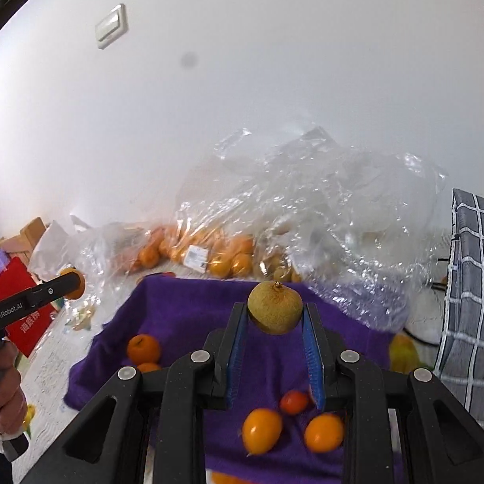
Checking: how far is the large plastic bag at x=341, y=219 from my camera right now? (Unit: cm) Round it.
Around 28 cm.

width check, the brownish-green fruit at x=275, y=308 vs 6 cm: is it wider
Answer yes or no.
No.

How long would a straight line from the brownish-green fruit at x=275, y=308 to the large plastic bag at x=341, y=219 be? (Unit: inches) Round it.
Around 8 in.

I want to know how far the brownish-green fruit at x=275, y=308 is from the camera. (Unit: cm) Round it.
Around 11 cm.

